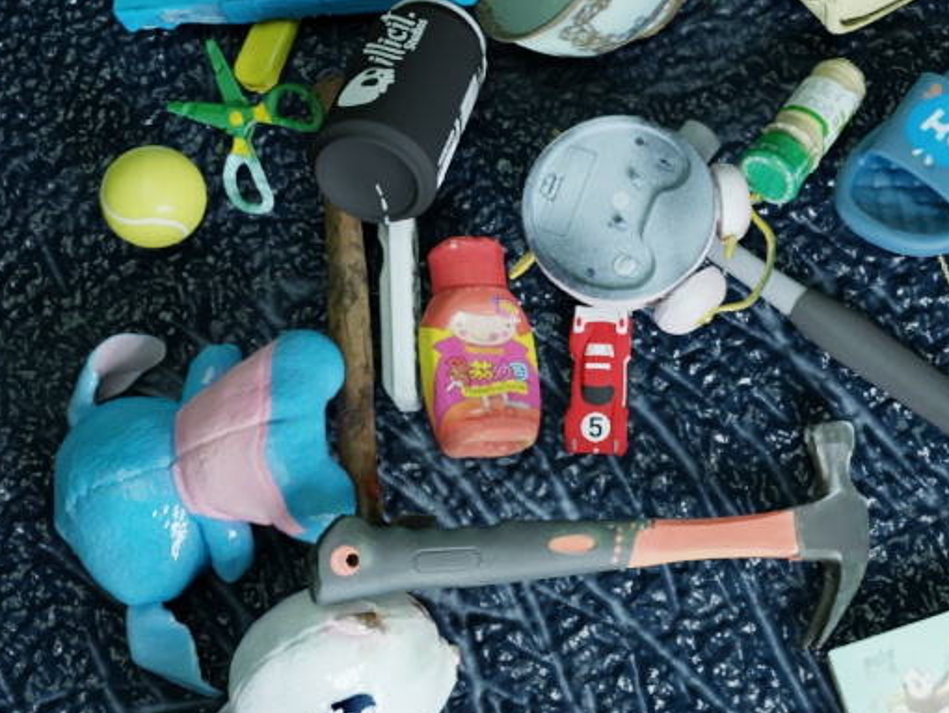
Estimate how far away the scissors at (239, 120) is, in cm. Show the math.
Opposite edges: (255, 25), (255, 215)
True size parallel to the image plane ≈ 12.4 cm
Size in pixels = 215 - 25 = 190 px
Focal length ≈ 1710 px
Depth = focal length * true size / size in pixels = 1710 * 12.4 / 190 = 111.6 cm
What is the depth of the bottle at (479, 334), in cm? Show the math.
Opposite edges: (467, 236), (486, 457)
True size parallel to the image plane ≈ 13.7 cm
Size in pixels = sqrt((486 - 467)^2 + (457 - 236)^2) = 222 px
Depth = focal length * true size / size in pixels = 1710 * 13.7 / 222 = 105.5 cm
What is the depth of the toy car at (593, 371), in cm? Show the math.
Opposite edges: (600, 307), (595, 454)
True size parallel to the image plane ≈ 9.1 cm
Size in pixels = sqrt((600 - 595)^2 + (454 - 307)^2) = 147 px
Depth = focal length * true size / size in pixels = 1710 * 9.1 / 147 = 105.9 cm
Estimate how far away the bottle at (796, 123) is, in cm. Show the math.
Opposite edges: (854, 64), (755, 200)
True size parallel to the image plane ≈ 10.7 cm
Size in pixels = sqrt((854 - 755)^2 + (200 - 64)^2) = 168 px
Depth = focal length * true size / size in pixels = 1710 * 10.7 / 168 = 108.9 cm
